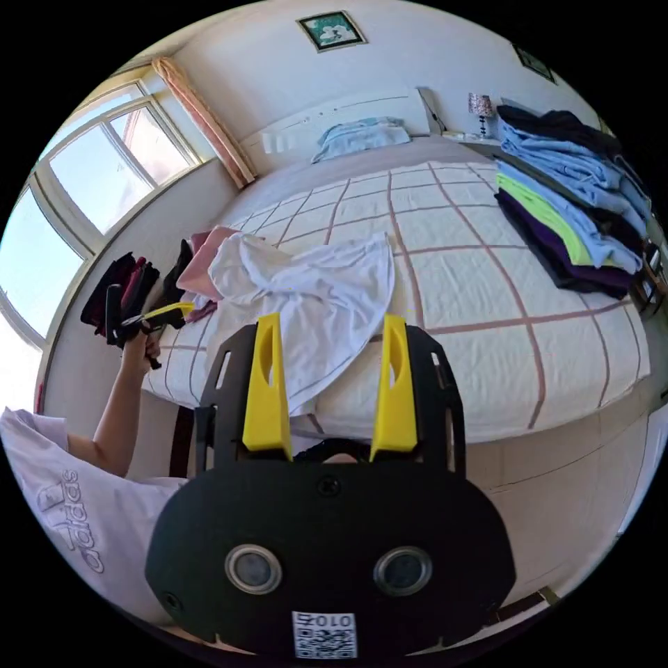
(1) Depth reading at the spot at (x=385, y=215)? [mm] Roughly is fine.
Solution: 430
(2) What depth would a depth sensor at the camera report for the spot at (x=499, y=300)? [mm] Roughly is fine.
Solution: 233
(3) Tell me if the spot at (x=289, y=309) is beyond 210 mm from the camera. Reply YES or NO.
Solution: YES
(4) need distance the spot at (x=289, y=309) to the spot at (x=385, y=215)
[mm] Roughly is fine.
Solution: 348
(5) Depth to the spot at (x=298, y=177), please. [mm] Roughly is fine.
Solution: 951
